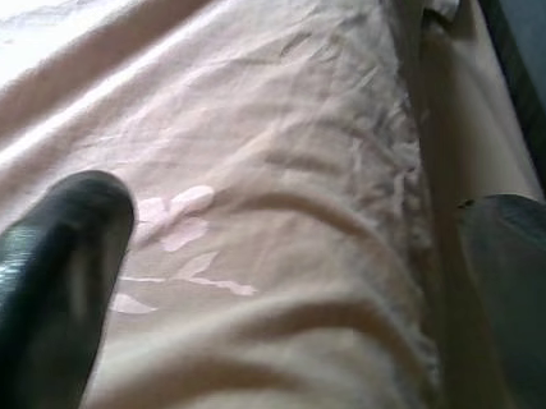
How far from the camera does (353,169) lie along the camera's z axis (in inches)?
9.66

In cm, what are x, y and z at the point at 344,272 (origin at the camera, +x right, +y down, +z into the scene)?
(2.8, 2.7, 20.5)

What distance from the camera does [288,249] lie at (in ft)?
0.689

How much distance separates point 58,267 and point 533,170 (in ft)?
1.412

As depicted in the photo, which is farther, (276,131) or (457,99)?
(457,99)

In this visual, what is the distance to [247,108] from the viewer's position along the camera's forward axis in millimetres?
270

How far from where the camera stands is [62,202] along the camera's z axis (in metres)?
0.081

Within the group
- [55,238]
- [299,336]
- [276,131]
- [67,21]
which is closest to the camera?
[55,238]

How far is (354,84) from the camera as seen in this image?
0.935 feet

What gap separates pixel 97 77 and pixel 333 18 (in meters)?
0.151

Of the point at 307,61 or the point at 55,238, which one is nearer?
the point at 55,238

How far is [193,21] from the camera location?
0.331 m

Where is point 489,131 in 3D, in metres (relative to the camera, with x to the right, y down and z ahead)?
(0.189, -0.064, 0.444)

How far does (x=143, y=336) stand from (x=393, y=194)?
0.433 feet

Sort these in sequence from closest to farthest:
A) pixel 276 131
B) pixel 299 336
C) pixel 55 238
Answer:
pixel 55 238
pixel 299 336
pixel 276 131

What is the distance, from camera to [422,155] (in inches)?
11.49

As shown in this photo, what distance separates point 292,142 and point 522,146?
0.907ft

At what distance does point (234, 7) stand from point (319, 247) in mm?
201

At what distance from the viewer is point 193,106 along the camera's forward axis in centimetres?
27.4

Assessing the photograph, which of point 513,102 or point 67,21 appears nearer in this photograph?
point 67,21

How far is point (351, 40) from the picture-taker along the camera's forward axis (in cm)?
31.0

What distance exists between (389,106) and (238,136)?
91mm

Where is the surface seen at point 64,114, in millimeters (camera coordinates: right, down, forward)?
(-115, -50, 279)
